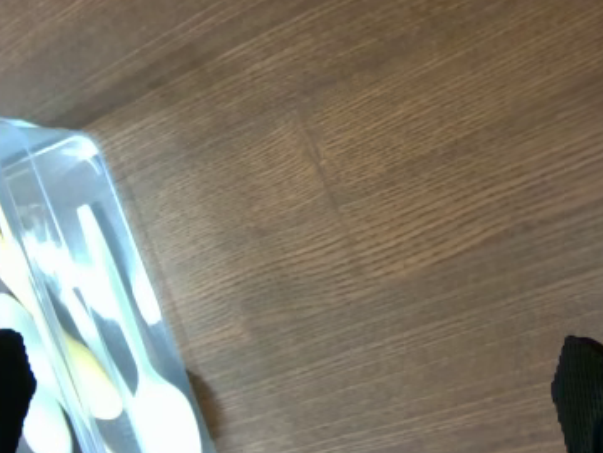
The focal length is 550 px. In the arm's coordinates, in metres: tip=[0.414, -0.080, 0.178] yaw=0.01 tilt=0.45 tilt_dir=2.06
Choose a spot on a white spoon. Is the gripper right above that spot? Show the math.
White spoon: pixel (159, 408)
Going straight down, the gripper lands at: (373, 217)
Gap right in the image: about -0.116 m
Gap up in the image: about -0.109 m
Image right, in the arm's axes = (cos(yaw), sin(yaw)) = (cos(0.01), sin(0.01)) = (1.000, 0.010)
Image up, in the arm's axes = (-sin(yaw), cos(yaw)) = (-0.010, 1.000)
Move = gap right * image right + gap up * image up = -0.116 * (1.000, 0.010) + (-0.109) * (-0.010, 1.000) = (-0.115, -0.110) m
Target = tip + move = (0.414, -0.080) + (-0.115, -0.110) = (0.299, -0.190) m
Distance to move = sqrt((-0.115)^2 + (-0.110)^2) = 0.159 m
Lined up (within 0.02 m)? 0.159 >= 0.02, so no
